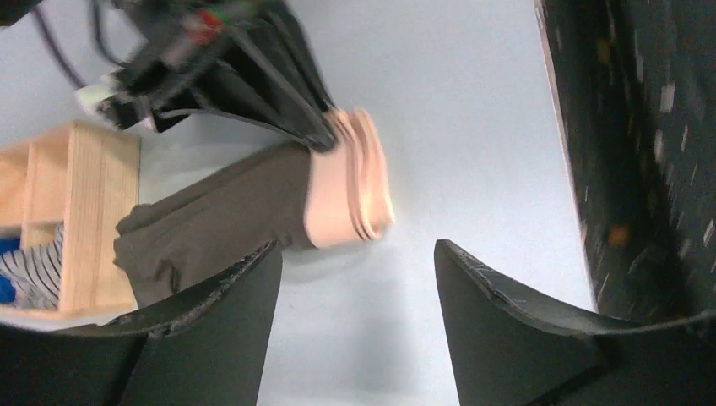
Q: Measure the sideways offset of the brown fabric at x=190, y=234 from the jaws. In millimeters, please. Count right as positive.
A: -124
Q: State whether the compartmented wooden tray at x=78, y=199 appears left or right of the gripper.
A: left
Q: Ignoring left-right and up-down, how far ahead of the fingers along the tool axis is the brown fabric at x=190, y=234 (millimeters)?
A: 73
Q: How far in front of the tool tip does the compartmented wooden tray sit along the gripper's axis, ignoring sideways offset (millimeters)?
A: 108
